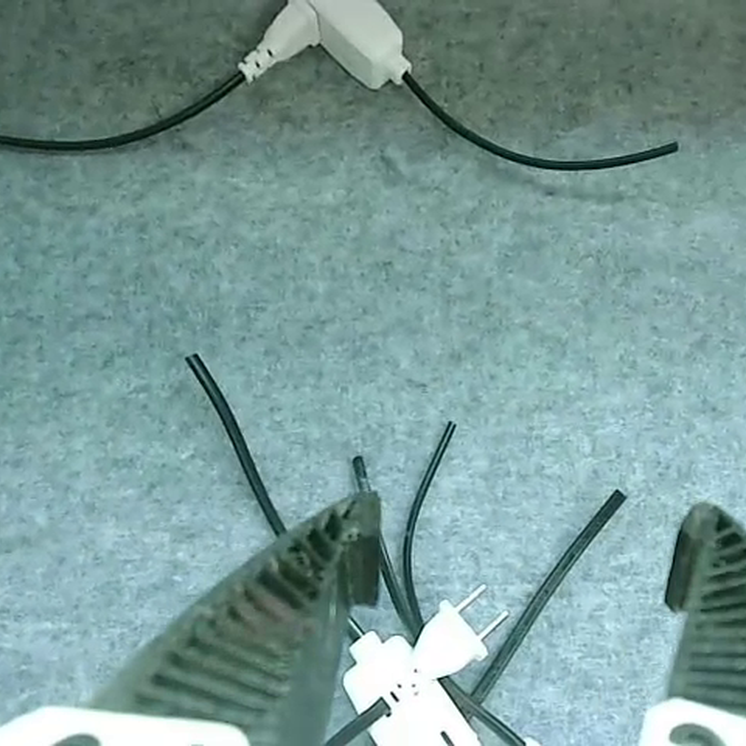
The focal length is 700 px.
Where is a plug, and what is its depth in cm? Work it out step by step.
Position in the image: (448, 645)
Edges: (434, 617), (487, 653)
Size in the image = √((487 − 434)² + (653 − 617)²) = 64 px
Real size ≈ 2.3 cm
Distance = focal length × real size ÷ size in the image = 700 × 2.3 ÷ 64 = 25.2 cm
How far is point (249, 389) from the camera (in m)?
0.289
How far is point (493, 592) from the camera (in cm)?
28.6
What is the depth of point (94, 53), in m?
0.304
